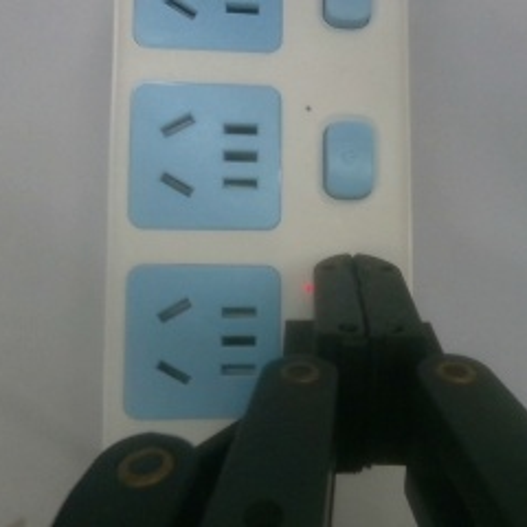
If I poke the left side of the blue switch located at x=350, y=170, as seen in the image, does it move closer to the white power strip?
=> No.
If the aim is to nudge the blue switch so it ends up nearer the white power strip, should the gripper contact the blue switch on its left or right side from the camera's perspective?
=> Right.
